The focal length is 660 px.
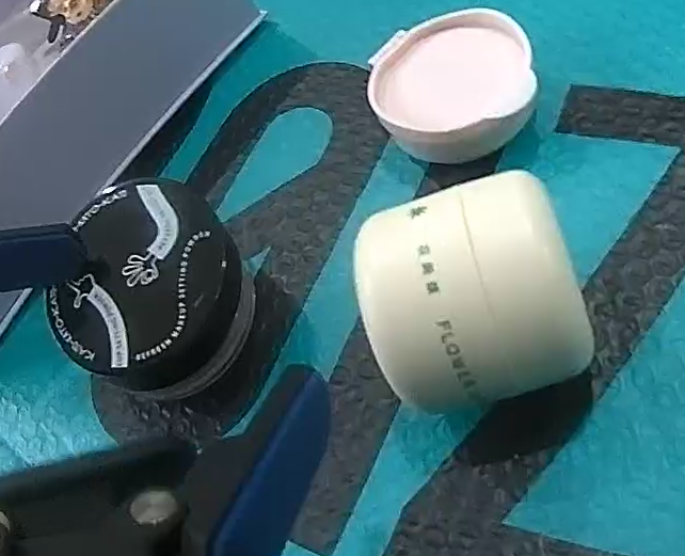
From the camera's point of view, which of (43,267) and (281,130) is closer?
(43,267)

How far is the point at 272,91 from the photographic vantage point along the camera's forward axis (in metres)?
0.274

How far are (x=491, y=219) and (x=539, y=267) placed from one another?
0.050 ft

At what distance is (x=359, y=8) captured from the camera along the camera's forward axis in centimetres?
28.4

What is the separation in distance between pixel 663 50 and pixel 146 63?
21.0 centimetres

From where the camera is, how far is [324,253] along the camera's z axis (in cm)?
22.0

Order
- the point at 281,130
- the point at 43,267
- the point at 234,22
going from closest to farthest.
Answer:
the point at 43,267
the point at 281,130
the point at 234,22

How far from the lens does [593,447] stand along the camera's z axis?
0.153 m

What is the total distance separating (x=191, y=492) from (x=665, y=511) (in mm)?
110

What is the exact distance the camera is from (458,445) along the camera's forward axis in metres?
0.169

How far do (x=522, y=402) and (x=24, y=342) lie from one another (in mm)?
204

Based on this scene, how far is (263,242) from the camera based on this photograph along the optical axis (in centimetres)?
23.3

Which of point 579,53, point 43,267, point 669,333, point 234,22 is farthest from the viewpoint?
point 234,22

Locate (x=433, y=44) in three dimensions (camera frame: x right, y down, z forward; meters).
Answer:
(0.031, -0.084, 0.225)

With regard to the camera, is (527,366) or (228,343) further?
(228,343)

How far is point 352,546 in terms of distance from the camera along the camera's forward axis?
0.540 feet

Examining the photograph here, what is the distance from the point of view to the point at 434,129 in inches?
7.87

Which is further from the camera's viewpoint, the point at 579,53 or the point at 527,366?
the point at 579,53

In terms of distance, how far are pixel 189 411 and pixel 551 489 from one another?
0.115 m

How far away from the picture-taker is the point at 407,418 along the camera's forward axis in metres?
0.178

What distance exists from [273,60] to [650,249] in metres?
0.188

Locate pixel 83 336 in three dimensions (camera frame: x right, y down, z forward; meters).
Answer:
(-0.081, 0.019, 0.193)

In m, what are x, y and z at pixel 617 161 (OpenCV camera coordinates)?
(0.085, -0.036, 0.191)
